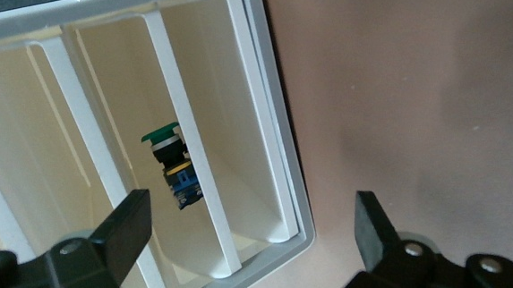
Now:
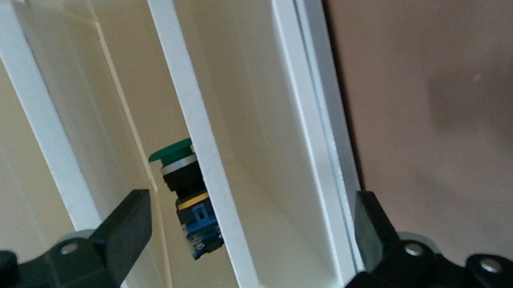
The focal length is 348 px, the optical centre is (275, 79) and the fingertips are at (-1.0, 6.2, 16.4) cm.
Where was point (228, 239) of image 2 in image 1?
[208, 198]
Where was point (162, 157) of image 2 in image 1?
[151, 138]
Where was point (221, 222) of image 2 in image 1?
[203, 186]
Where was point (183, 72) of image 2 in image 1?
[174, 79]
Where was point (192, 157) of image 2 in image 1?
[175, 137]
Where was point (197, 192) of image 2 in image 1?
[180, 162]
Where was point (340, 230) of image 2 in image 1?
[283, 185]
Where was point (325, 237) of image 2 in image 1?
[273, 192]
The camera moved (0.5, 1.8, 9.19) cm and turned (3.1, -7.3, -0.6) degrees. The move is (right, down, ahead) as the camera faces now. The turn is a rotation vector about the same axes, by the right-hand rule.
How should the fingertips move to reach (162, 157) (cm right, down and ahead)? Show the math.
Match in image 1: (151, 138)
Lens distortion: small
Without the rotation = (151, 138) rotated by (-3.1, 7.3, 0.6) degrees = (197, 154)
Disparity in x = 197 − 162 = 35 px
Pixels from centre = 197 − 275 = -78 px
Depth = (focal length × move right − pixels from centre × move ahead) / disparity = (348 × 0.5 − (-78) × 9.19) / 35 = (174 − (-716.82)) / 35 = 890.82 / 35 = 25.5 cm
Right of the camera = (x − centre x) × depth / focal length = (162 − 275) × 25.5 / 348 = -8.3 cm
Down from the camera = (y − centre y) × depth / focal length = (157 − 79) × 25.5 / 348 = 5.7 cm
Offset = (right, down, depth) − fingertips = (-8.3, 5.7, 25.5) − (-1.0, 6.2, 16.4) = (-7.3, -0.5, 9.1) cm
Between the fingers? no
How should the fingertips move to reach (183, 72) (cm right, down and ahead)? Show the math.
Match in image 1: (174, 79)
Lens distortion: small
Without the rotation = (174, 79) rotated by (-3.1, 7.3, 0.6) degrees = (220, 97)
Disparity in x = 220 − 183 = 37 px
Pixels from centre = 220 − 275 = -55 px
Depth = (focal length × move right − pixels from centre × move ahead) / disparity = (348 × 0.5 − (-55) × 9.19) / 37 = (174 − (-505.45)) / 37 = 679.45 / 37 = 18.4 cm
Right of the camera = (x − centre x) × depth / focal length = (183 − 275) × 18.4 / 348 = -4.9 cm
Down from the camera = (y − centre y) × depth / focal length = (72 − 79) × 18.4 / 348 = -0.4 cm
Offset = (right, down, depth) − fingertips = (-4.9, -0.4, 18.4) − (-1.0, 6.2, 16.4) = (-3.9, -6.6, 2.0) cm
Between the fingers? no
